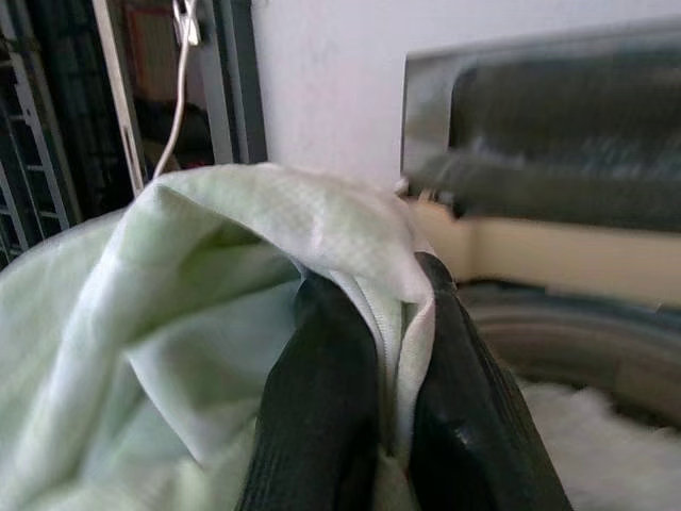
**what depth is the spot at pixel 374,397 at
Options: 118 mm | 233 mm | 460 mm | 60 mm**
60 mm

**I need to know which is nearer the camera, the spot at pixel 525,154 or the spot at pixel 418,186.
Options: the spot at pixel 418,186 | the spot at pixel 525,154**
the spot at pixel 525,154

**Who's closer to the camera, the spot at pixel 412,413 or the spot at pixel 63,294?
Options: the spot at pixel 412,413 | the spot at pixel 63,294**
the spot at pixel 412,413

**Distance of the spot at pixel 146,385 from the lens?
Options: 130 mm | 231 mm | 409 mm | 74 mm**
74 mm

